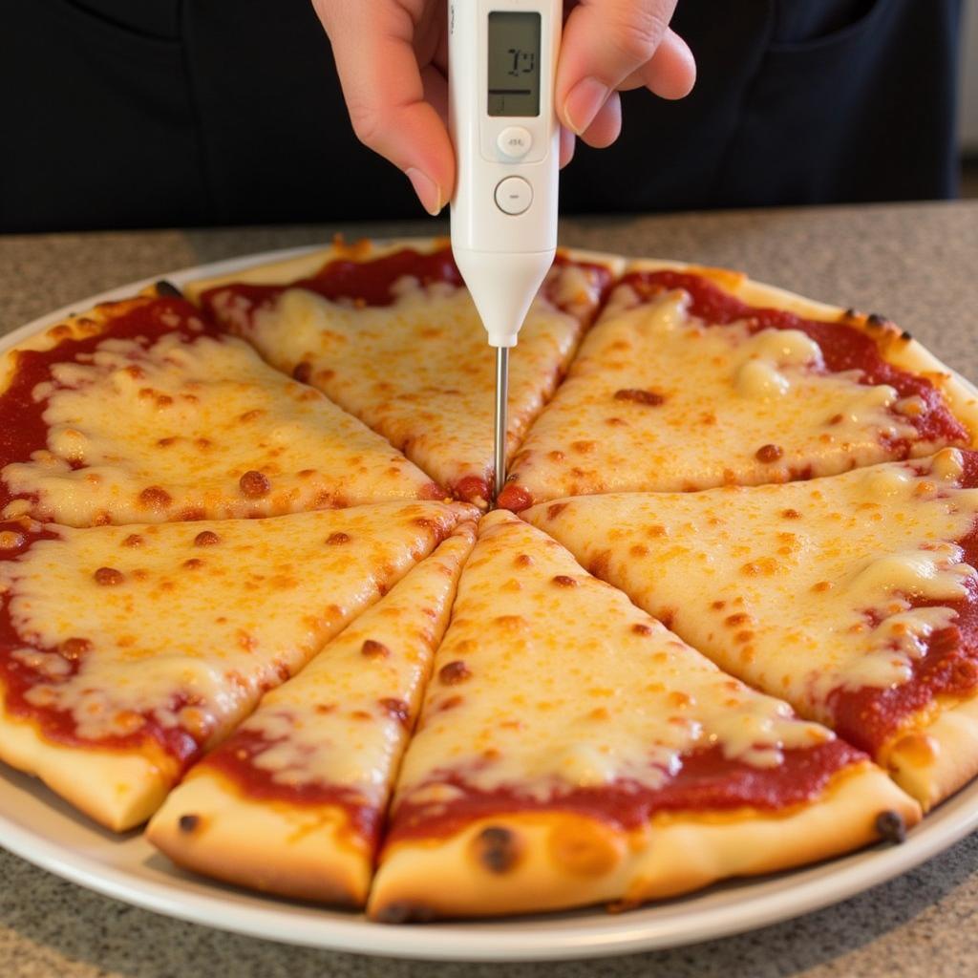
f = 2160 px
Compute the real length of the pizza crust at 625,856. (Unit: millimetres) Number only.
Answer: 132
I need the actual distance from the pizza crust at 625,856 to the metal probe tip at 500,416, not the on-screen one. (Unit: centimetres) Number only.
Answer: 20.1
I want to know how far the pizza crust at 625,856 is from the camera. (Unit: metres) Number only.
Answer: 0.510
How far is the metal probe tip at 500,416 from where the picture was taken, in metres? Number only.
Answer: 0.676
